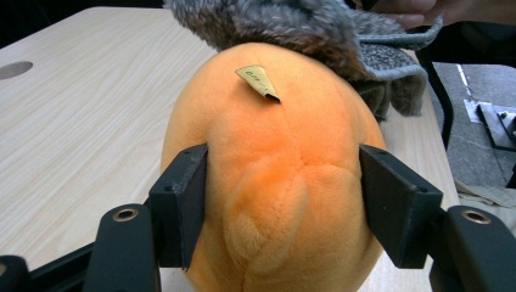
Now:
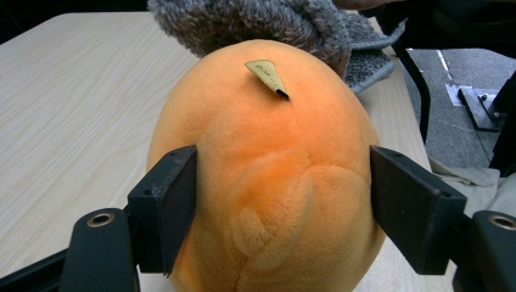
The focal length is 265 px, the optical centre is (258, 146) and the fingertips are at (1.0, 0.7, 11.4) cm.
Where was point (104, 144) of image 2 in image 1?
[130, 133]
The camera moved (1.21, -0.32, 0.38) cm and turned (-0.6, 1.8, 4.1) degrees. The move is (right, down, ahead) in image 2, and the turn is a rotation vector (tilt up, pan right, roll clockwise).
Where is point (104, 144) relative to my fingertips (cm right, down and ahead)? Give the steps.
In image 1: (130, 133)
Lens distortion: small
Without the rotation = (130, 133) rotated by (0.6, -1.8, -4.1) degrees = (119, 140)
Disparity in x = 119 - 104 = 15 px
Pixels from centre = 119 - 258 = -139 px
Depth = (focal length * move right - pixels from centre * move ahead) / disparity = (265 * 1.21 - (-139) * 0.38) / 15 = (320.65 - (-52.82)) / 15 = 373.47 / 15 = 24.9 cm
Right of the camera = (x - centre x) * depth / focal length = (104 - 258) * 24.9 / 265 = -14.5 cm
Down from the camera = (y - centre y) * depth / focal length = (144 - 146) * 24.9 / 265 = -0.2 cm
Offset = (right, down, depth) - fingertips = (-14.5, -0.2, 24.9) - (1.0, 0.7, 11.4) = (-15.5, -0.9, 13.5) cm
Between the fingers? no
